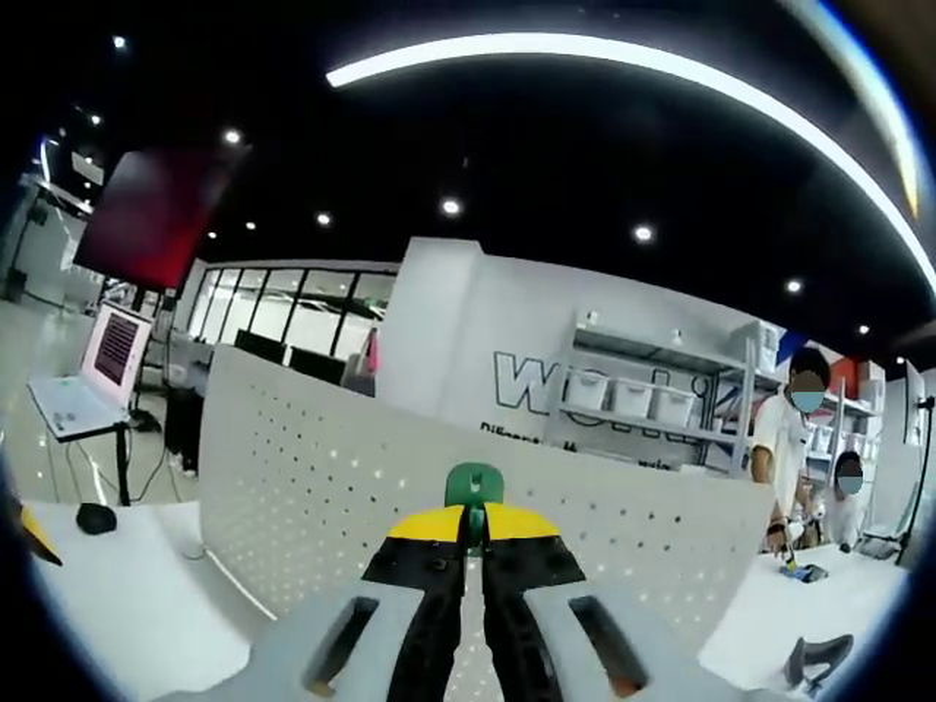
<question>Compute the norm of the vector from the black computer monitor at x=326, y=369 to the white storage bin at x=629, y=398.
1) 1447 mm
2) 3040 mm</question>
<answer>2) 3040 mm</answer>
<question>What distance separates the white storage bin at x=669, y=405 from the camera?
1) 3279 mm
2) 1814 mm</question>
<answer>2) 1814 mm</answer>
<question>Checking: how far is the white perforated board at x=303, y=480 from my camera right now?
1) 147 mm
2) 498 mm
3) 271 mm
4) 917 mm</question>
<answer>3) 271 mm</answer>
